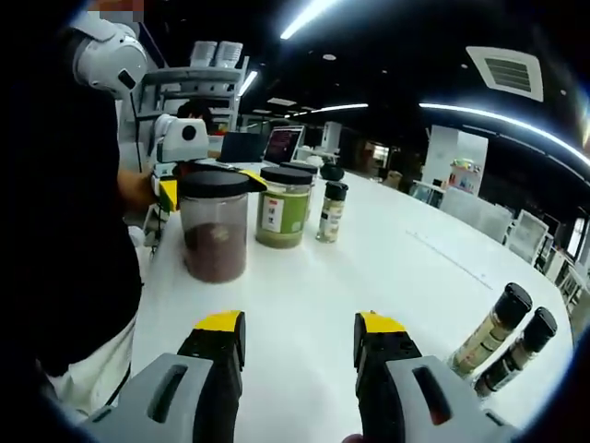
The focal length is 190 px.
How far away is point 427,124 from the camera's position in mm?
4090

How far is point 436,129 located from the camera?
3909mm

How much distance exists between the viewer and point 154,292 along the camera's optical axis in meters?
0.171

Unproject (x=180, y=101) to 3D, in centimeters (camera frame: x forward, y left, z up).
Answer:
(264.2, 225.2, 228.3)

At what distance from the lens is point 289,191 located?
11.05 inches

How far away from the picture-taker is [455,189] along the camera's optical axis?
84.6cm

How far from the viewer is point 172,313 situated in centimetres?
15.5

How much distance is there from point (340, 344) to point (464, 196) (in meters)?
1.132

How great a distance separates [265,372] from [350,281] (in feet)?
0.571

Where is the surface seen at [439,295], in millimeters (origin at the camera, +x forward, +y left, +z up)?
(237, -226, -119)

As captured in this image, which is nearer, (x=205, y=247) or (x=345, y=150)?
(x=205, y=247)

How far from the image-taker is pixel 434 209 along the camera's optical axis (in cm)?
83.4

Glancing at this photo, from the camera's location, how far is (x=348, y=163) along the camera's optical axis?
5.470 meters

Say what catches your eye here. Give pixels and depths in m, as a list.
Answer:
- counter [387, 268]: 0.305 m
- small spice bottle [330, 212]: 0.339 m

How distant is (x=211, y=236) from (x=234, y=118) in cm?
222.5

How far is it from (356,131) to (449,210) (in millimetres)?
4981

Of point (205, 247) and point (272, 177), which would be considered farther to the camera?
point (272, 177)

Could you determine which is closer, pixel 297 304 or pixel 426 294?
pixel 297 304
